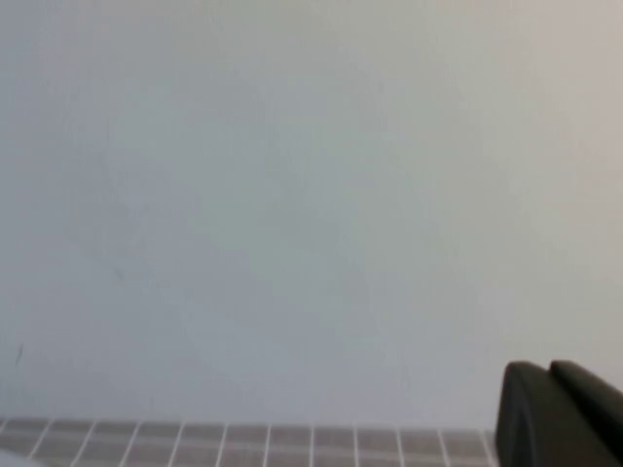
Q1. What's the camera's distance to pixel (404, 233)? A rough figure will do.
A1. 0.54 m

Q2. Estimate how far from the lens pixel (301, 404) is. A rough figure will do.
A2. 0.63 m

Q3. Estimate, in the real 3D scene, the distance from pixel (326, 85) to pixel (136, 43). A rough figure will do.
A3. 0.15 m

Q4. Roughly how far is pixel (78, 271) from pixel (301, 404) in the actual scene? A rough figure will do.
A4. 0.26 m

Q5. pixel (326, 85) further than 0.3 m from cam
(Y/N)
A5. Y

